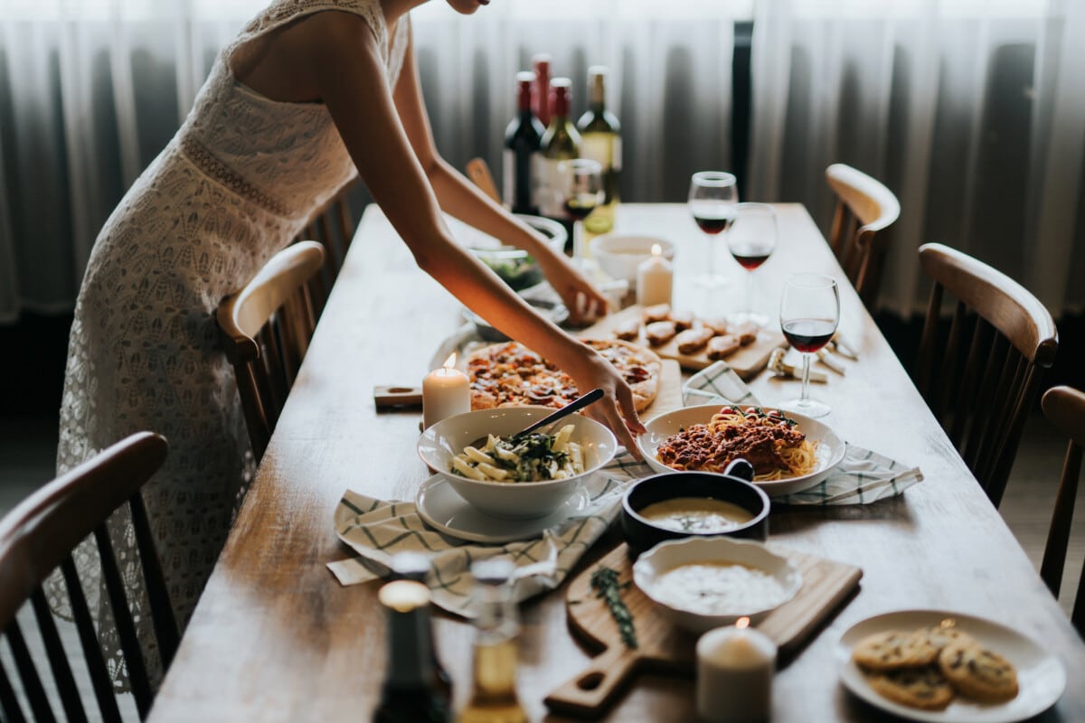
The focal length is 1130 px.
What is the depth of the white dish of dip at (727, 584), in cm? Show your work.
Edges: (641, 591), (797, 568)
Actual size ≈ 15.2 cm
Size in pixels = √((797 − 641)² + (591 − 568)²) = 158 px
Depth = focal length × actual size ÷ size in pixels = 1130 × 15.2 ÷ 158 = 108.7 cm
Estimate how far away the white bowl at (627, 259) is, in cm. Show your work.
Edges: (590, 251), (674, 251)
Actual size ≈ 17.6 cm
Size in pixels = 674 − 590 = 84 px
Depth = focal length × actual size ÷ size in pixels = 1130 × 17.6 ÷ 84 = 236.8 cm
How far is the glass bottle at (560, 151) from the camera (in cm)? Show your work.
Edges: (556, 77), (570, 247)
Actual size ≈ 36.0 cm
Size in pixels = √((570 − 556)² + (247 − 77)²) = 171 px
Depth = focal length × actual size ÷ size in pixels = 1130 × 36.0 ÷ 171 = 237.9 cm
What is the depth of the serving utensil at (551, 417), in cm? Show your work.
Edges: (511, 443), (603, 391)
Actual size ≈ 13.1 cm
Size in pixels = √((603 − 511)² + (443 − 391)²) = 106 px
Depth = focal length × actual size ÷ size in pixels = 1130 × 13.1 ÷ 106 = 139.7 cm
